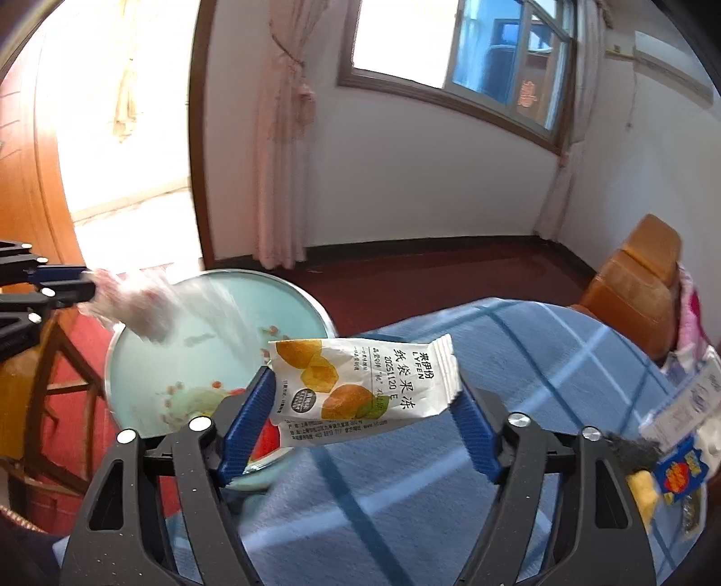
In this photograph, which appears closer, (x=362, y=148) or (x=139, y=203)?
(x=362, y=148)

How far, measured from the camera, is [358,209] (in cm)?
130.6

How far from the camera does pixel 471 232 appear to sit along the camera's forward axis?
1.74 meters

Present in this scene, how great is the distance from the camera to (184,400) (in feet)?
0.99

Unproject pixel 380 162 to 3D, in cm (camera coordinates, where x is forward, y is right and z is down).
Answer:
(118.0, 10.8, -61.7)

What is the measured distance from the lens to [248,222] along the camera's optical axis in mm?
1080

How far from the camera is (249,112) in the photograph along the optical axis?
79.1cm

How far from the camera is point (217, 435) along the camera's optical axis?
0.07 m

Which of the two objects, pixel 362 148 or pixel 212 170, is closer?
pixel 212 170

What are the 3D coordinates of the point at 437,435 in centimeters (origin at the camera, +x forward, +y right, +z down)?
(16.8, 5.6, 9.6)

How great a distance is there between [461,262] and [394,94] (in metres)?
1.10

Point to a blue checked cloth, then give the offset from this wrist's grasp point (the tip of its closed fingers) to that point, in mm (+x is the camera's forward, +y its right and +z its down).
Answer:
[518, 361], offset (100, 154, 26)

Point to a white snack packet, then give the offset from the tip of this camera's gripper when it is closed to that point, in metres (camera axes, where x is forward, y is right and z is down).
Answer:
(365,383), offset (-0.022, 0.002, -0.001)

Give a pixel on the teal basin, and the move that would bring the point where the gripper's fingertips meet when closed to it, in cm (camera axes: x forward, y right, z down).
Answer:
[149,388], offset (10.6, -23.3, 6.7)

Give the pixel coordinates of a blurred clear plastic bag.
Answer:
[135, 307]

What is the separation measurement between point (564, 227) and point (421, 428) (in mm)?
2614

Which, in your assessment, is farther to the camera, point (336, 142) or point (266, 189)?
point (336, 142)

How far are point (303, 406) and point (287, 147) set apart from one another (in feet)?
3.13

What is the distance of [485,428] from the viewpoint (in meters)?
0.07

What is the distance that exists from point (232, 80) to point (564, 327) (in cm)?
113.9

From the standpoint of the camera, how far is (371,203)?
1.31 m
